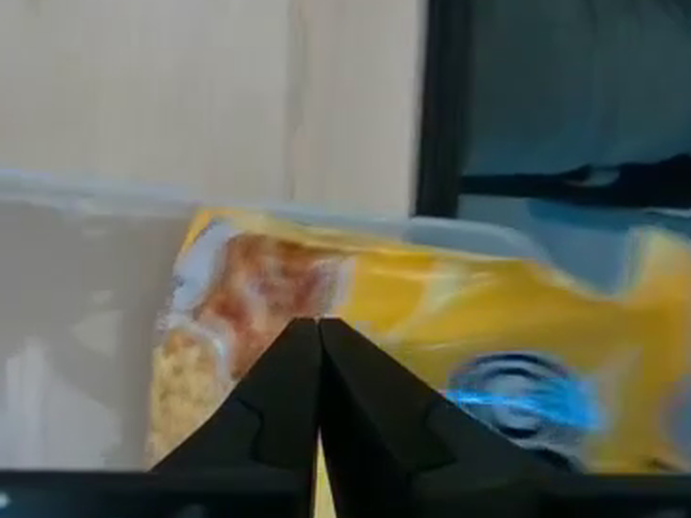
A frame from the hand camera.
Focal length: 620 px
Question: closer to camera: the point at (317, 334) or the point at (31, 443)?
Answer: the point at (317, 334)

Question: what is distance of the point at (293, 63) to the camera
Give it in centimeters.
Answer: 18.2 centimeters

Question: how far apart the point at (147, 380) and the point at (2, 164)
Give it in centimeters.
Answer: 7.1 centimeters

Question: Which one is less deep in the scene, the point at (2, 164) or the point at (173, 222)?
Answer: the point at (2, 164)

